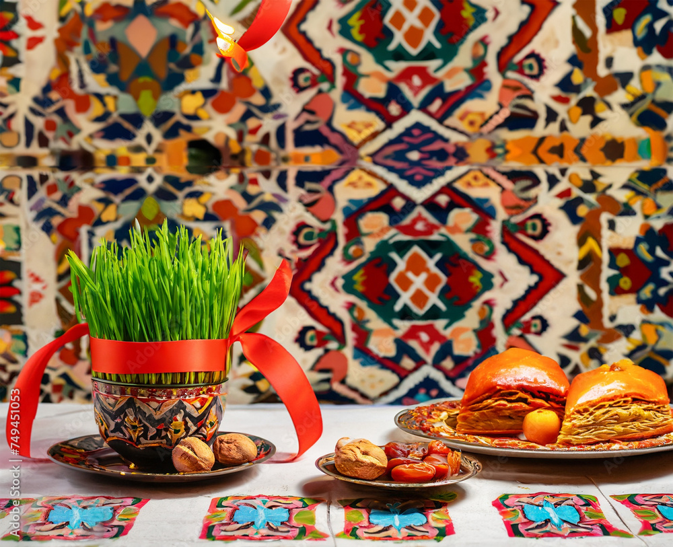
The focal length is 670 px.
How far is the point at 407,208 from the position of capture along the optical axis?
45.4 inches

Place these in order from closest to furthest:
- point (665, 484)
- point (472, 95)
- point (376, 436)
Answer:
point (665, 484)
point (376, 436)
point (472, 95)

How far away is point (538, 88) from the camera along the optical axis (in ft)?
3.74

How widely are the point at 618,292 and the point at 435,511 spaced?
69 centimetres

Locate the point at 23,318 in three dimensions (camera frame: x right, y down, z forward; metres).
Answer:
(-0.54, 0.08, 1.16)

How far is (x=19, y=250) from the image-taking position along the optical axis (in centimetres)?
116

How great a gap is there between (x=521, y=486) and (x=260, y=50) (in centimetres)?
82

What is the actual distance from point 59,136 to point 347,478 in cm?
83

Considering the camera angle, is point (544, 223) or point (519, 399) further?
point (544, 223)

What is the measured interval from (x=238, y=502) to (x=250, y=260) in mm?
577

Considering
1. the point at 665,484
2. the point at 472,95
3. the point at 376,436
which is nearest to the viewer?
the point at 665,484

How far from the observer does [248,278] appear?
1.16 metres

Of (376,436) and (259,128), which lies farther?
(259,128)

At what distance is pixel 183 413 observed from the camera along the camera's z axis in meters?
0.69

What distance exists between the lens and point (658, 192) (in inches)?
45.1

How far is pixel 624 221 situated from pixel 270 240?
60cm

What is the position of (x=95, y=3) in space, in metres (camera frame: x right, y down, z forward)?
(-0.41, -0.46, 1.14)

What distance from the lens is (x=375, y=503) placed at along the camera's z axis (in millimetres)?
625

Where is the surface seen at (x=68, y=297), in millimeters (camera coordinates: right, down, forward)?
(-465, 42, 1169)

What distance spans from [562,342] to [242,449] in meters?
0.67

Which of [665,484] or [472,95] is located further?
[472,95]

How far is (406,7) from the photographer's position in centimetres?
114

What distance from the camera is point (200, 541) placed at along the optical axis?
0.55 metres
